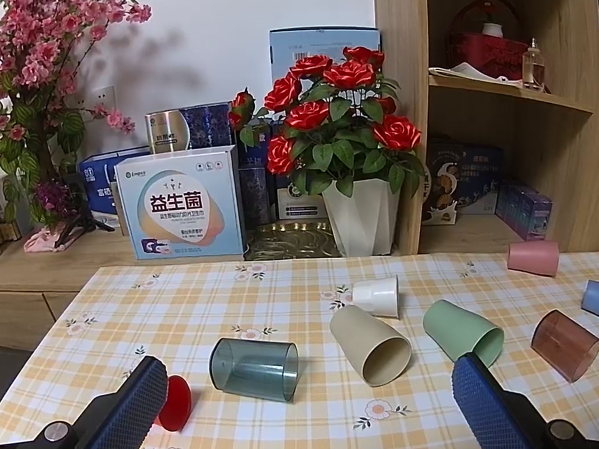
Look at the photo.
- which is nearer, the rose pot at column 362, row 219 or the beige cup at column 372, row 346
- Should be the beige cup.
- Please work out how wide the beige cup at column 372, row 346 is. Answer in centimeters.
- 6.3 centimeters or so.
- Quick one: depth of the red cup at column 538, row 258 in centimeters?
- Close to 59.2 centimeters.
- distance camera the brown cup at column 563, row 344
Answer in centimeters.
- About 37.2 centimeters from the camera.
